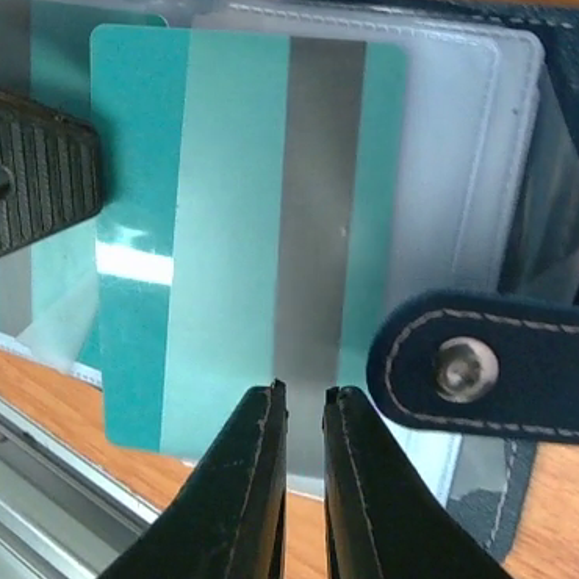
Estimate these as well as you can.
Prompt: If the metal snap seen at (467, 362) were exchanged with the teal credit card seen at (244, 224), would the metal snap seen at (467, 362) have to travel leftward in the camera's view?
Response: yes

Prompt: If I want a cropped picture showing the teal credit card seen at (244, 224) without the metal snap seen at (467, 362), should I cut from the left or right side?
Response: right

